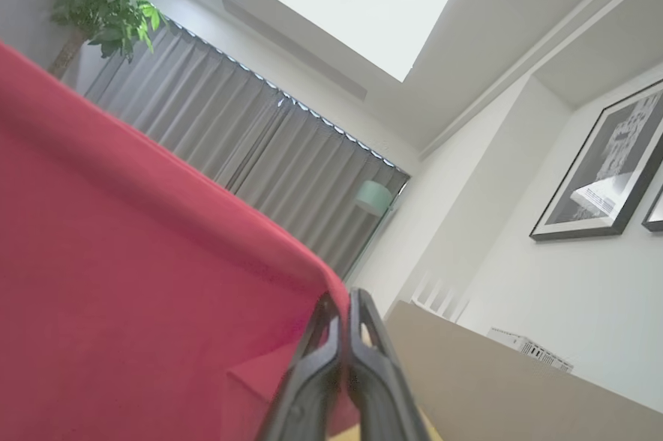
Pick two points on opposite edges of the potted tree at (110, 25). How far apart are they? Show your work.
Real size ≈ 70.2 cm
Edges: (63, 25), (158, 25)
Size in pixels = 158 - 63 = 95 px
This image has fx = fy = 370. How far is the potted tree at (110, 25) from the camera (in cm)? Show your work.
Distance = focal length × real size / size in pixels = 370 × 70.2 / 95 = 273.4 cm
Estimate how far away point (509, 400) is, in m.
0.69
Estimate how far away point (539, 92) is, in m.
1.80
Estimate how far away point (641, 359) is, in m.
0.78
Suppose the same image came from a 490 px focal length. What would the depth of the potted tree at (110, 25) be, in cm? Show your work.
Distance = focal length × real size / size in pixels = 490 × 70.2 / 95 = 362.1 cm
